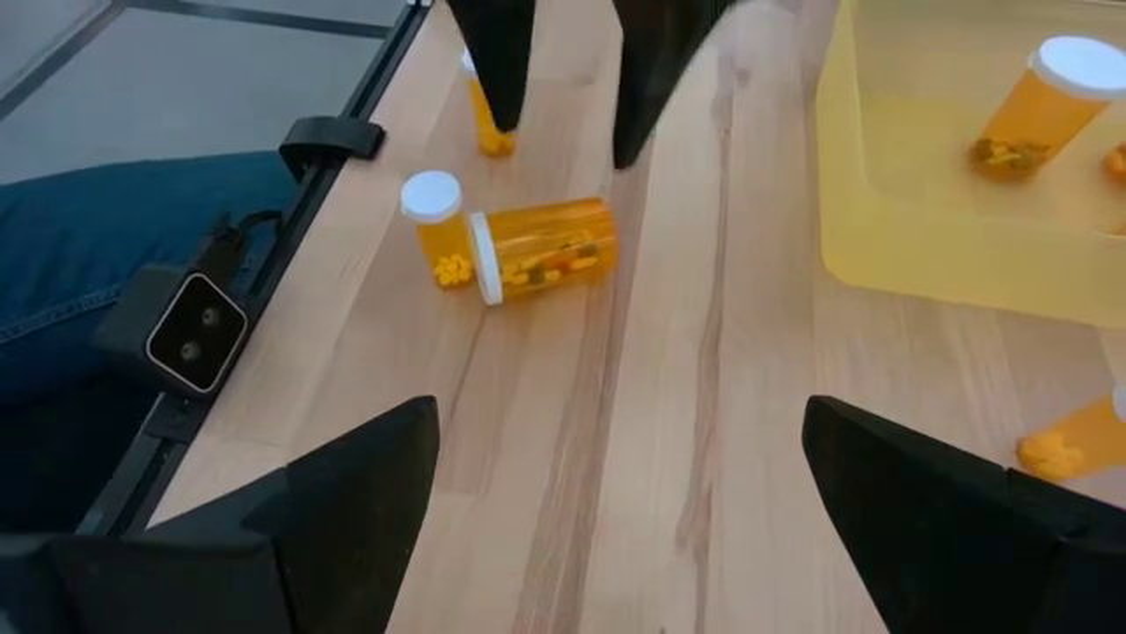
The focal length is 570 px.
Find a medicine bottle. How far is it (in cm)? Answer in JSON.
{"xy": [431, 191], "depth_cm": 25.2}
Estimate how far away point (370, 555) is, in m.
0.079
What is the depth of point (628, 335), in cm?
28.5
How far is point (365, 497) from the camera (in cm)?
7.6
